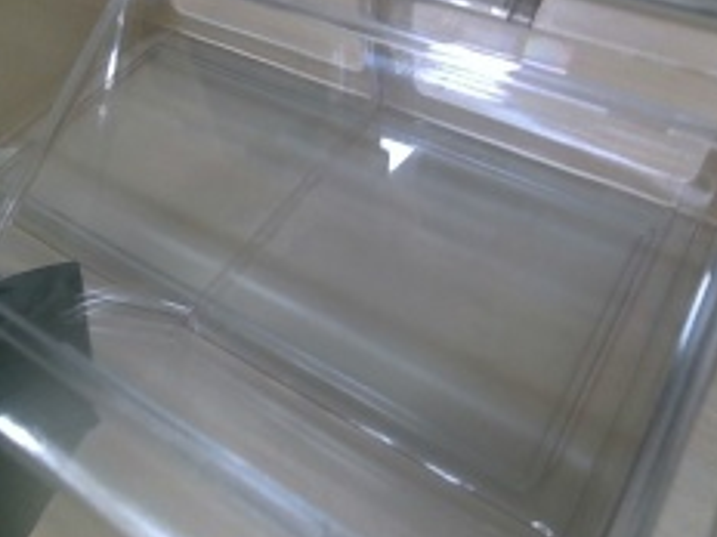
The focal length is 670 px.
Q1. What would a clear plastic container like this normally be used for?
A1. It is normally used to store things while keeping them visible.

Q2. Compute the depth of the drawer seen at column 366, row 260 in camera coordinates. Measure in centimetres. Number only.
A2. 22.9

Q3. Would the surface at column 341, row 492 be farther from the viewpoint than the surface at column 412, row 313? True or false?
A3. False.

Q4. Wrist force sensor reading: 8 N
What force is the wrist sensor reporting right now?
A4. The wrist sensor is reporting a force of 8 N.

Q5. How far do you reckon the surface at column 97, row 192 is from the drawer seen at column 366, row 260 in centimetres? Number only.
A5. 11.1

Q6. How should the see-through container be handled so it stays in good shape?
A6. Hold it gently by its edges and avoid knocking or scraping it, since clear plastic can crack or scratch.

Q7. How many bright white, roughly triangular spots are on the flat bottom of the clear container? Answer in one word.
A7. One

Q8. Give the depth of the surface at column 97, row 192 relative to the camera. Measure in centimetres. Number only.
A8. 25.9

